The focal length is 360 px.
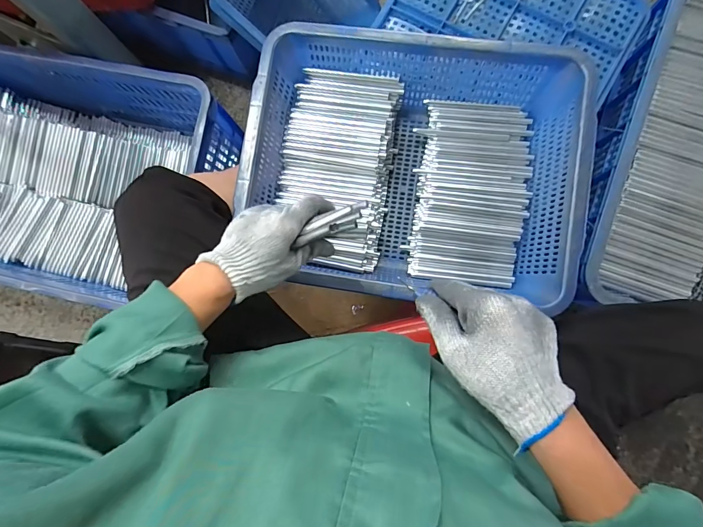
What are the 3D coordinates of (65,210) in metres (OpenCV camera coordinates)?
(-0.588, -0.109, 0.751)

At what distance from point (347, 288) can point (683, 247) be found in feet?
1.720

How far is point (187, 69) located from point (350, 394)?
3.059 ft

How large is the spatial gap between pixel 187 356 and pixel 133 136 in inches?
31.88

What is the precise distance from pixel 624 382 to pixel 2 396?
0.534 metres

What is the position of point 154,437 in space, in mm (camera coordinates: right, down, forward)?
(-117, 103, 216)

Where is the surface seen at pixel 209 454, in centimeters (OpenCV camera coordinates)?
(-8.1, 10.9, 20.8)

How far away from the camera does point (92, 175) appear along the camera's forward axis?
0.782 meters

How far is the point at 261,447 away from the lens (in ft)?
0.733

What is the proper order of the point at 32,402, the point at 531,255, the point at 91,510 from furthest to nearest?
the point at 531,255 → the point at 32,402 → the point at 91,510

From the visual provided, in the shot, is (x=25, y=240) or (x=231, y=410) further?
(x=25, y=240)

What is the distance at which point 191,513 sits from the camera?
17.9cm

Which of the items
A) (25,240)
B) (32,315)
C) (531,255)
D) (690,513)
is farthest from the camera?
(32,315)

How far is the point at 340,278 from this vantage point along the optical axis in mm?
475

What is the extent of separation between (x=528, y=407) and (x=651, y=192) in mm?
527

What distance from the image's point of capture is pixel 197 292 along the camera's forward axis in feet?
1.115

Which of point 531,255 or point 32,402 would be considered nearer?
point 32,402

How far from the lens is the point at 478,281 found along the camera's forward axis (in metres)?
0.548

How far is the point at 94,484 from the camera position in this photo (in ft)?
0.602

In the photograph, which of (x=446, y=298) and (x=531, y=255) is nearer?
(x=446, y=298)

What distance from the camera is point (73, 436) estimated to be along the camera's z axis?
0.837 ft

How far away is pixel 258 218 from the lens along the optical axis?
0.366 m

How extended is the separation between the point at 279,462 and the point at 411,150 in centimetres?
51.2
